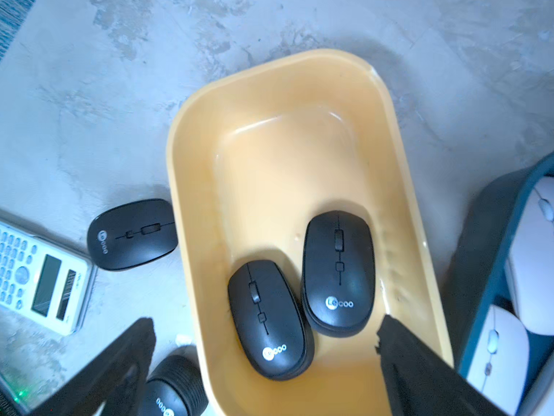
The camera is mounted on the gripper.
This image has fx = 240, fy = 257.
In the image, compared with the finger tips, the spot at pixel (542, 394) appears lower.
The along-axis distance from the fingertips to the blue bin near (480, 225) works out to 9cm.
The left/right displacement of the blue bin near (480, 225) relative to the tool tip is 16cm right.
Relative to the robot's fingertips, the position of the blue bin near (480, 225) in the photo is higher.
